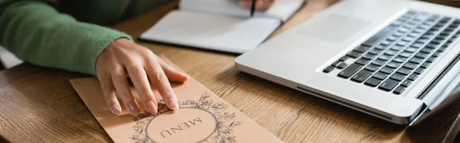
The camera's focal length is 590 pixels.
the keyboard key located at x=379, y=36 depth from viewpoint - 1.267 m
